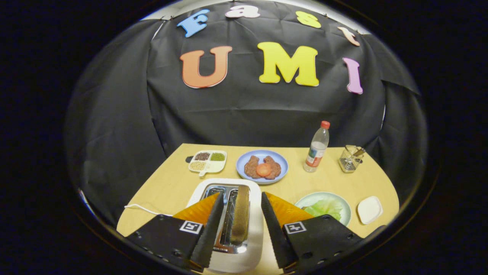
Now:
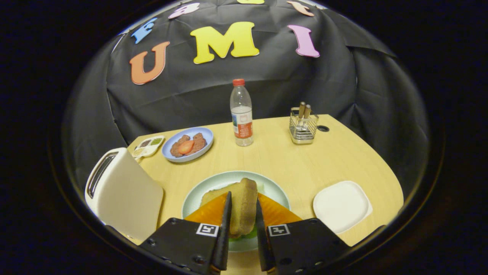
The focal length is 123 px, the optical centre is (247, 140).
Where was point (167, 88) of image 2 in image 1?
[226, 100]
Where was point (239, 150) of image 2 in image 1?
[308, 175]
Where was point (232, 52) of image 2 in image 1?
[297, 79]
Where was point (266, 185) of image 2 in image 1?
[338, 202]
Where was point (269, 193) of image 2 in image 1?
[341, 207]
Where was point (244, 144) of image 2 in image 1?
[310, 170]
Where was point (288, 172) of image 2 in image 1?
[343, 192]
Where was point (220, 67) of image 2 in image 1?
[284, 92]
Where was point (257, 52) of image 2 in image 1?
[317, 83]
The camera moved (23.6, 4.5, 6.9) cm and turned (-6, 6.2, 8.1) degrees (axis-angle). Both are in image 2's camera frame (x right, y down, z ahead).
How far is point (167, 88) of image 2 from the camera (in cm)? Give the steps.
Same point in image 1: (226, 100)
Lens distortion: too large to triangulate
Depth: about 52.5 cm
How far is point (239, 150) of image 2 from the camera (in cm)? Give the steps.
Same point in image 1: (308, 175)
Lens distortion: too large to triangulate
Depth: about 38.7 cm
